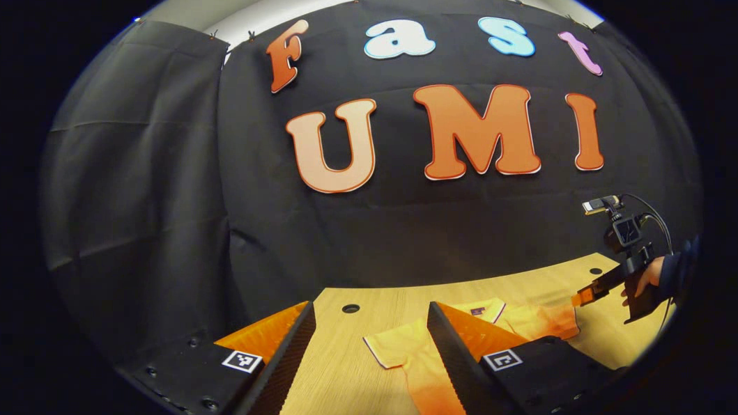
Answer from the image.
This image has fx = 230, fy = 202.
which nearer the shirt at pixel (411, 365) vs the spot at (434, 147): the shirt at pixel (411, 365)
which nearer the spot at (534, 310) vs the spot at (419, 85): the spot at (534, 310)
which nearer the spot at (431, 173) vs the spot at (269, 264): the spot at (431, 173)
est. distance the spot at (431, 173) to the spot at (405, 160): 83 millimetres
